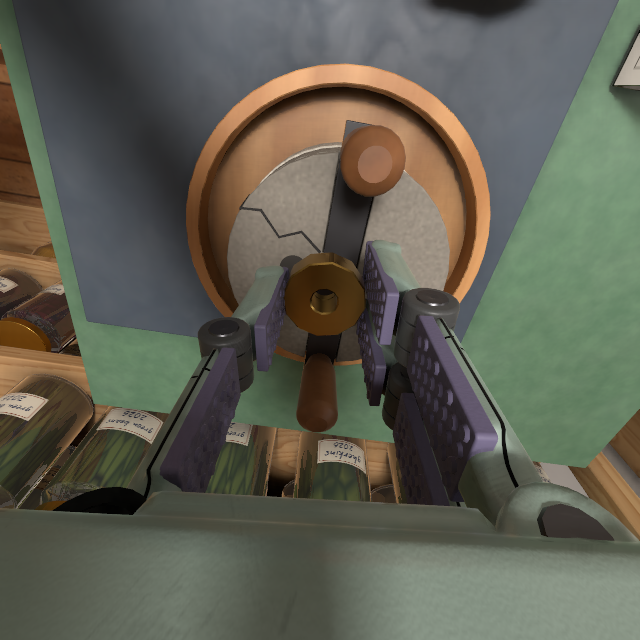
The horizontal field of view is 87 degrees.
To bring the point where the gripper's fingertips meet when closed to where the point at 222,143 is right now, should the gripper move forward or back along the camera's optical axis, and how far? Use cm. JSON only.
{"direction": "forward", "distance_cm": 7.4}

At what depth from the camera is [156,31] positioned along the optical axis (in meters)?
0.209

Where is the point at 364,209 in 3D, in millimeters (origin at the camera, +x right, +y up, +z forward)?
(24, 59, 178)

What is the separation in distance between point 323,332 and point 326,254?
33 mm

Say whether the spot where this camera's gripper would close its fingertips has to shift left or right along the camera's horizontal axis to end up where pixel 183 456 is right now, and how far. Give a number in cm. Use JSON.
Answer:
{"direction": "left", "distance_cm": 2.7}

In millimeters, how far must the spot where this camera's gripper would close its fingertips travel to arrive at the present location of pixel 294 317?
15

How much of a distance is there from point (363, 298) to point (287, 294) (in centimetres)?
3.0

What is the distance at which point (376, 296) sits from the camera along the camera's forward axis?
0.348 ft

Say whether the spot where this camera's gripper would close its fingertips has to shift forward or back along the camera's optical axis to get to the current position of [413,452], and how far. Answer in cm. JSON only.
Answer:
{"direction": "back", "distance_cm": 4.8}

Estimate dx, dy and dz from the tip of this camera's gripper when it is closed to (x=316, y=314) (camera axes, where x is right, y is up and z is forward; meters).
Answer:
(-0.003, -0.002, 0.007)

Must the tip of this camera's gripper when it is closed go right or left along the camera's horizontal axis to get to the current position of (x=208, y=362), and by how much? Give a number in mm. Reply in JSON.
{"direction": "left", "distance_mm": 30}

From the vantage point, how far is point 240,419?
1.319 feet

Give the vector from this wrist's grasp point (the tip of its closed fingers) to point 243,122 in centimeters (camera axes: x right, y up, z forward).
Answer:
(-4.7, 11.3, 7.0)

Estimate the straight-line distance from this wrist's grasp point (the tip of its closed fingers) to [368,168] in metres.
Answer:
0.052

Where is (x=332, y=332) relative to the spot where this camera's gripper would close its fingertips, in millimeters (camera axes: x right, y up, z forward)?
(4, -10, 11)

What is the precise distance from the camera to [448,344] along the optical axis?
7.3 centimetres

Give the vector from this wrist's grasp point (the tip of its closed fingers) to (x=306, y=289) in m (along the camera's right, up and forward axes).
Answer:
(-0.007, 0.007, 0.001)

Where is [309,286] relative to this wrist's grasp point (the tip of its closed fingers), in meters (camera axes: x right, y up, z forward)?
(-0.006, 0.008, 0.001)

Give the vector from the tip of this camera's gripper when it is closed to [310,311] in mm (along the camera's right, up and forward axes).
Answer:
(-5, -1, 6)

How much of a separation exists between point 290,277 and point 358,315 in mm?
32
